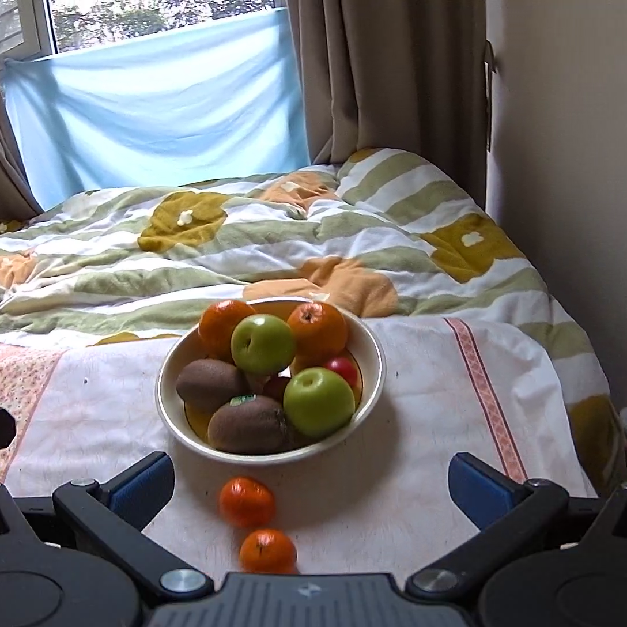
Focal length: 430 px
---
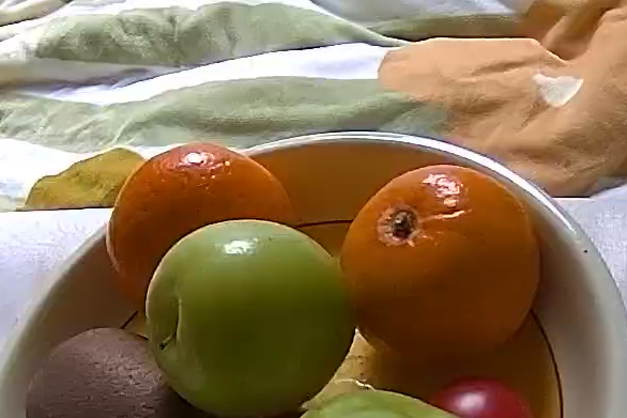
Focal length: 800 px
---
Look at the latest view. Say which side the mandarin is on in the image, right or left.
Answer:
right
